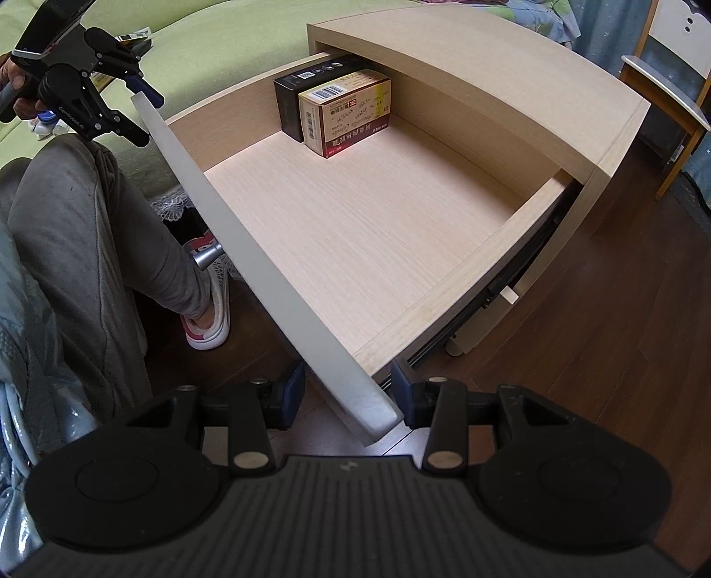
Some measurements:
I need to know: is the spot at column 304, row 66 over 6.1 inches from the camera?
yes
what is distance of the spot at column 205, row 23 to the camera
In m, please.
0.504
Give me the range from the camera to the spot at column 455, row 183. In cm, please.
33.9
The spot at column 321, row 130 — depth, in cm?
32.5
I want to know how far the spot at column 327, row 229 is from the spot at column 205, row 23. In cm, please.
65.9
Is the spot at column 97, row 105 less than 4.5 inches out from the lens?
no
